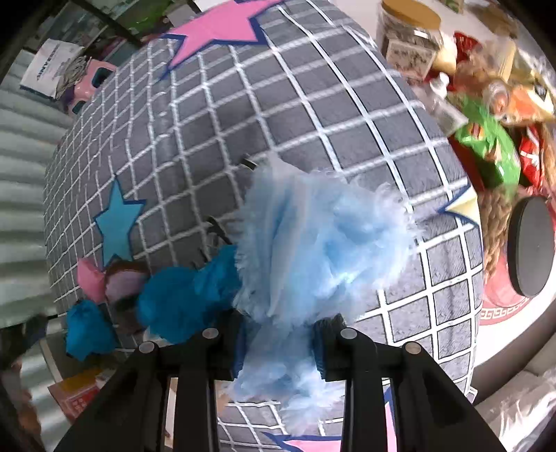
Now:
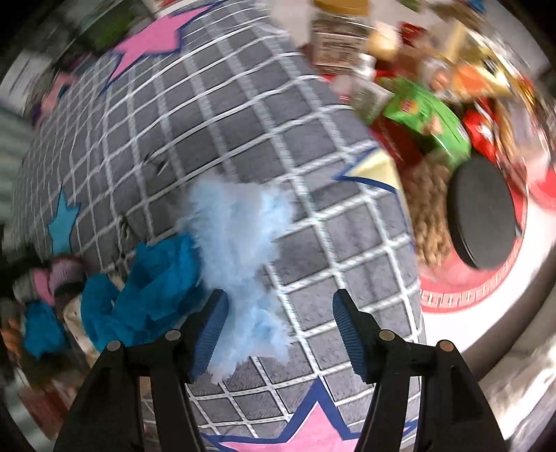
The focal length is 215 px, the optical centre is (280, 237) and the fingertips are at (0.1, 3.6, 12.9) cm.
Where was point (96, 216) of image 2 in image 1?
[167, 216]
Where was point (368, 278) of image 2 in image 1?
[450, 299]
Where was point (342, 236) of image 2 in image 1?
[438, 264]
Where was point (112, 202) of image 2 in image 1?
[194, 204]
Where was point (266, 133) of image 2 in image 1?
[382, 156]
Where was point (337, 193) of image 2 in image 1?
[439, 226]
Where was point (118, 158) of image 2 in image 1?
[200, 154]
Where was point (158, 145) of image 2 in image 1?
[257, 146]
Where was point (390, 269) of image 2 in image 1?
[467, 293]
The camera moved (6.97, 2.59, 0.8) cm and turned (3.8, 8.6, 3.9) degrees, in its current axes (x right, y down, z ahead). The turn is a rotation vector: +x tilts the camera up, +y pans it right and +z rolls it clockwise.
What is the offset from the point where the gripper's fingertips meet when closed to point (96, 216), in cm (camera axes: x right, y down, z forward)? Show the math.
Match in image 1: (167, 216)
Lens distortion: too large to triangulate
Depth ≈ 19.4 cm
Right of the camera ≈ -23.1 cm
Down from the camera ≈ -2.6 cm
Offset = (right, down, depth) − fingertips = (-23.1, -2.6, 19.4) − (0.1, 3.6, 12.9) = (-23.2, -6.2, 6.5) cm
Would closing now pinch that exact spot? no
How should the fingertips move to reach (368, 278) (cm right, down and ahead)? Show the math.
Match in image 1: (450, 299)
Lens distortion: too large to triangulate
Depth ≈ 15.7 cm
Right of the camera ≈ 6.9 cm
Down from the camera ≈ 3.2 cm
Offset = (right, down, depth) − fingertips = (6.9, 3.2, 15.7) − (0.1, 3.6, 12.9) = (6.8, -0.4, 2.8) cm
Would closing now pinch that exact spot? no
